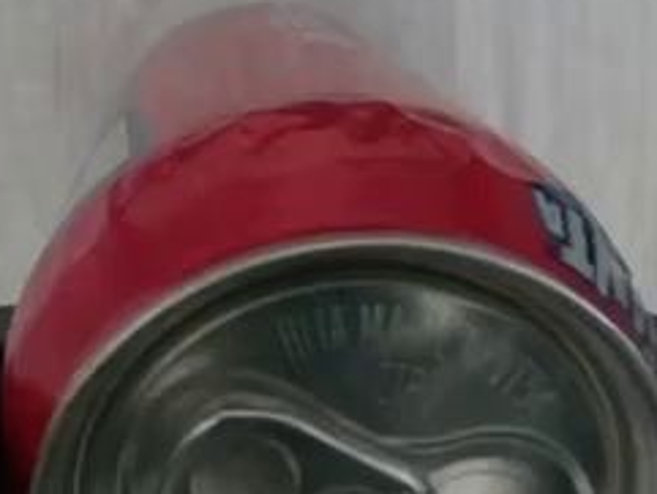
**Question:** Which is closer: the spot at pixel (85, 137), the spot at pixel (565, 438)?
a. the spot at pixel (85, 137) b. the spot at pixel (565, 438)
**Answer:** b. the spot at pixel (565, 438)

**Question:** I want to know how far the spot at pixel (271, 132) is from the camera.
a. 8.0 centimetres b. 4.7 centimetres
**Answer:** a. 8.0 centimetres

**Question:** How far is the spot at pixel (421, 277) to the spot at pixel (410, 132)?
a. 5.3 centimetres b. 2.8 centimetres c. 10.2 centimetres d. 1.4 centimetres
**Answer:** d. 1.4 centimetres

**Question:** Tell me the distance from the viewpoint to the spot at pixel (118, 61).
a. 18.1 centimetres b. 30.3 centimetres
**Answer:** a. 18.1 centimetres

